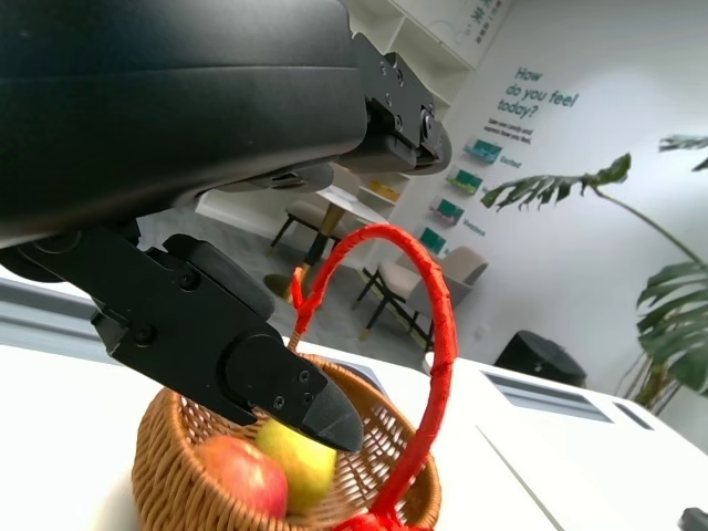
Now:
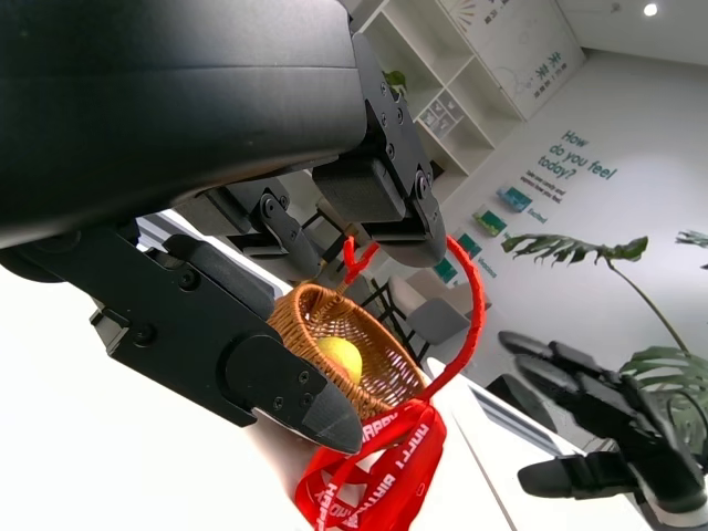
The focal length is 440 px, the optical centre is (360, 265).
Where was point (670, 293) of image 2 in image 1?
[668, 205]
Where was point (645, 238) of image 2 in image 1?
[627, 155]
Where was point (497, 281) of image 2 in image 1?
[487, 239]
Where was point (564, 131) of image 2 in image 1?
[516, 69]
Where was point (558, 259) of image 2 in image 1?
[543, 201]
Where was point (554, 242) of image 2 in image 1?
[535, 184]
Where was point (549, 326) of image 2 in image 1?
[552, 273]
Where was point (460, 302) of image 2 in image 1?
[456, 270]
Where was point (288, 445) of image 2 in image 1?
out of view
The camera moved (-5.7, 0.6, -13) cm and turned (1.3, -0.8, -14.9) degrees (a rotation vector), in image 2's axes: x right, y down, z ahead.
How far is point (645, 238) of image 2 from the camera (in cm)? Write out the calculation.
Same point in image 1: (627, 155)
Lens distortion: small
With the camera's turn undone = (627, 155) rotated by (-1.3, 0.8, 14.9) degrees = (653, 238)
Disparity in x = 653 - 645 = 8 px, too small to triangulate
Depth by eye ≈ 184.1 cm
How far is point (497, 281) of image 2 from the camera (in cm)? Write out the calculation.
Same point in image 1: (487, 239)
Lens distortion: small
With the camera's turn undone = (487, 239) rotated by (-1.3, 0.8, 14.9) degrees = (495, 283)
Disparity in x = 495 - 497 = -2 px, too small to triangulate
Depth by eye ≈ 334.9 cm
